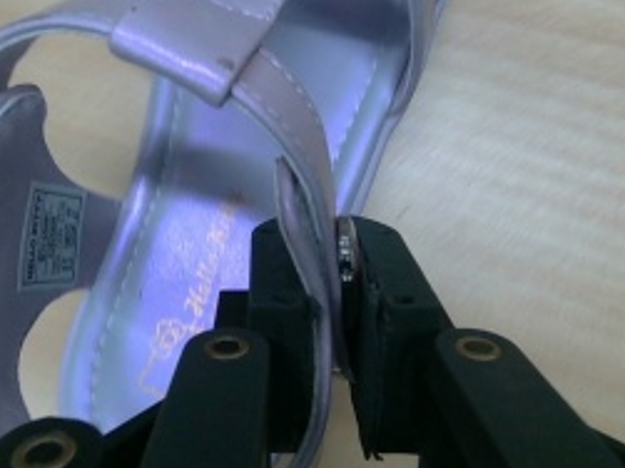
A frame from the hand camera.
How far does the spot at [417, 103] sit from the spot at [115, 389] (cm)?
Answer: Looks like 11.0 cm.
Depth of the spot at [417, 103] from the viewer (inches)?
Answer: Approximately 5.7 in.
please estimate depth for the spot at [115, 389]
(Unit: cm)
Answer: I'd estimate 14.0 cm.
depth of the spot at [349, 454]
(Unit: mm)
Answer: 149 mm.
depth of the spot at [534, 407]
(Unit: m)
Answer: It's 0.063 m away.
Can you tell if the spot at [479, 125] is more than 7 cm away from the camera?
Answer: yes
